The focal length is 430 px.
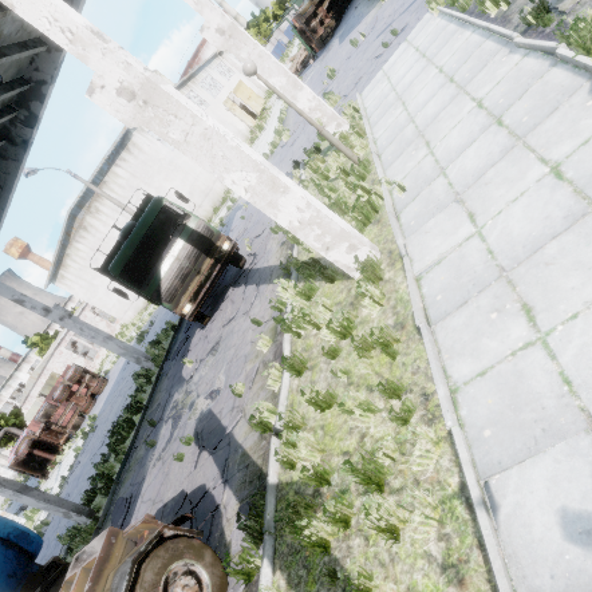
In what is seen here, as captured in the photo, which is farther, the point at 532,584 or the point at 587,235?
the point at 587,235

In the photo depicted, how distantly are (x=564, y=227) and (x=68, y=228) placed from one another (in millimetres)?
36563

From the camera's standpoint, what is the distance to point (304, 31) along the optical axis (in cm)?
3102

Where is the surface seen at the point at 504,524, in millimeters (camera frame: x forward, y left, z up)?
(3201, -1579, -1741)

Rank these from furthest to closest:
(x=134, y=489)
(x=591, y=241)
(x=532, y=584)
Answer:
(x=134, y=489) → (x=591, y=241) → (x=532, y=584)

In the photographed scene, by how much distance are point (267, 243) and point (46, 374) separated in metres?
43.1

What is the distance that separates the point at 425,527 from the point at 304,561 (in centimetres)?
182

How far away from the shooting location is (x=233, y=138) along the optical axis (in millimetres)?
6331

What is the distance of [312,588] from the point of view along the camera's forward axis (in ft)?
14.4

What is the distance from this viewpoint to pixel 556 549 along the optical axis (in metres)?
2.82

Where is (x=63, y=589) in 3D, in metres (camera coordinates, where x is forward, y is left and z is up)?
(5.94, 3.37, -4.26)

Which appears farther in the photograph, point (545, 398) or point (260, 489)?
point (260, 489)

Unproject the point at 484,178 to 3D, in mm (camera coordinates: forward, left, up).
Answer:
(6008, -2573, 1591)

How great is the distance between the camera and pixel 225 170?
646cm

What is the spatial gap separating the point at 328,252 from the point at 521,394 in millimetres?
4095

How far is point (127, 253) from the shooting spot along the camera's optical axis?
12.9 meters

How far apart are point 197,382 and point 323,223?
720 cm

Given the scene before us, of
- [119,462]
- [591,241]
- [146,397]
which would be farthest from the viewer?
[146,397]

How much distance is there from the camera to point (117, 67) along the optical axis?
225 inches

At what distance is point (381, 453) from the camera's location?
444 centimetres

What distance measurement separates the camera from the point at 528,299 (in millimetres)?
4225

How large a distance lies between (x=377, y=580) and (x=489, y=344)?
2474 millimetres

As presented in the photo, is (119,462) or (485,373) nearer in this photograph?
(485,373)
